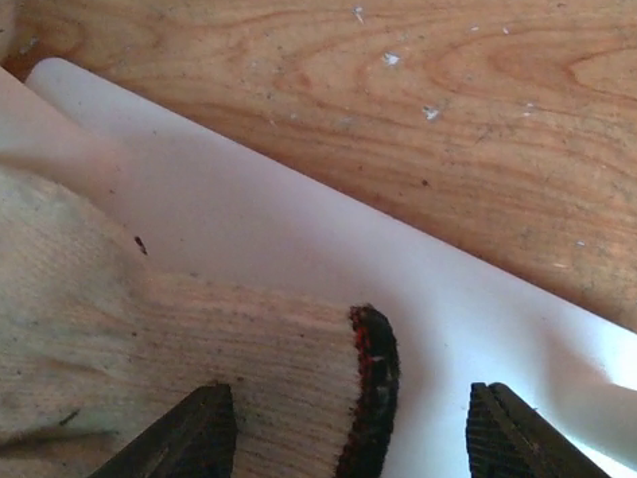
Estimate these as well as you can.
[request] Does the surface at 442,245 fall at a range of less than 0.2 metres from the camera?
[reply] yes
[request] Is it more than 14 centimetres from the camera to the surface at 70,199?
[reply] no
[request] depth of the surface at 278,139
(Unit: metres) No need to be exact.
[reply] 0.13 metres from the camera.
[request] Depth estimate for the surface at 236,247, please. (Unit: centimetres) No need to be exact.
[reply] 11 centimetres from the camera.
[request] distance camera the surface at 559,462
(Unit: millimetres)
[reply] About 62 millimetres from the camera.
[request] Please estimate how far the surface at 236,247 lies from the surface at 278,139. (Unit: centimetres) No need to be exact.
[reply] The distance is about 4 centimetres.
